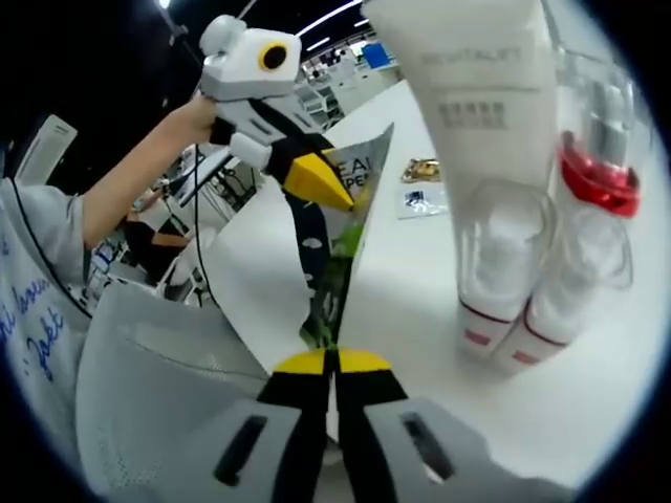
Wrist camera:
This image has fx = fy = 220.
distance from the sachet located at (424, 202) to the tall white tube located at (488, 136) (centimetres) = 19.8
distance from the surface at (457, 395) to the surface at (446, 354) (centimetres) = 3.2
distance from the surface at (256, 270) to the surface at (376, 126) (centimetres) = 42.4
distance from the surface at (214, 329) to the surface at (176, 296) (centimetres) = 137.0
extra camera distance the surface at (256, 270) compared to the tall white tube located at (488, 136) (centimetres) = 25.0
